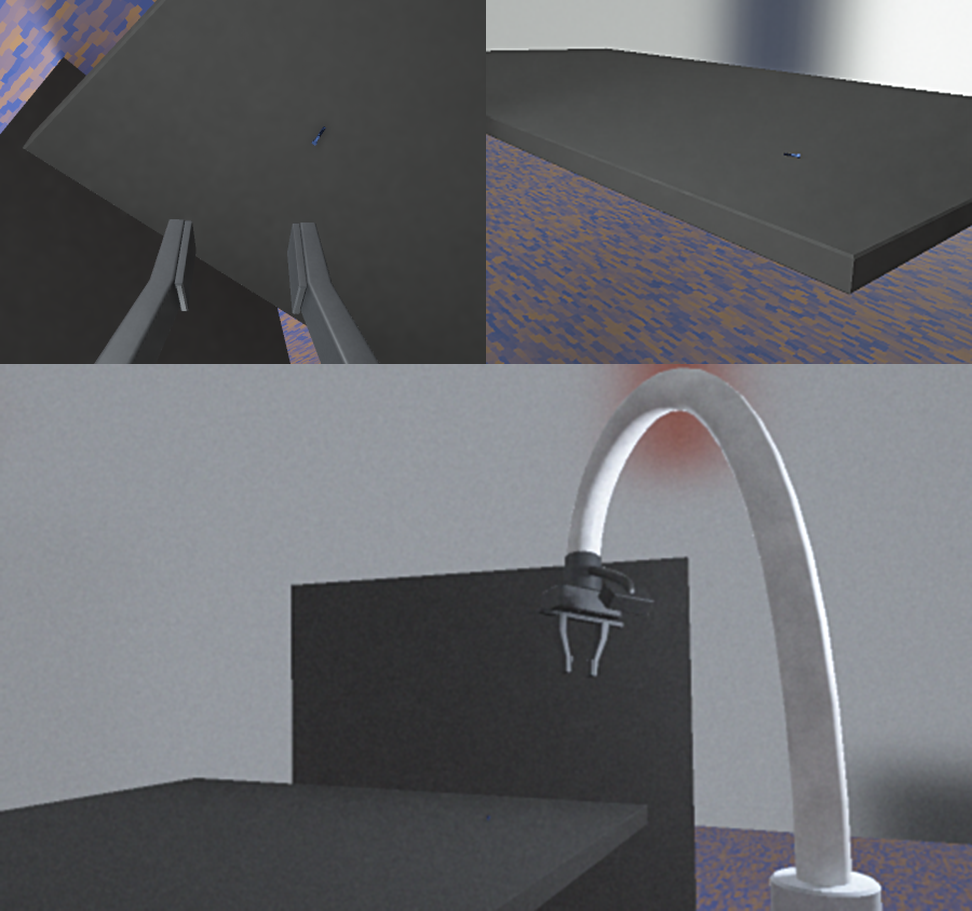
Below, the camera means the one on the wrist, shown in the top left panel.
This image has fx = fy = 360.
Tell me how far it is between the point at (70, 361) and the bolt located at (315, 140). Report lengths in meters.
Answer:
0.511 meters.
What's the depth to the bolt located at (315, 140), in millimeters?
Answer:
340 millimeters.
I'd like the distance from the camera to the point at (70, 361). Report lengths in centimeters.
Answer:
55.8 centimeters.
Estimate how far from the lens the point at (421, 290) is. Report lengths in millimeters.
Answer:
529 millimeters.
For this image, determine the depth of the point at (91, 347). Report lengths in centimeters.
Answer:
59.8 centimeters.
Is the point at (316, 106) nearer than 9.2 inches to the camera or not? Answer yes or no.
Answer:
No.
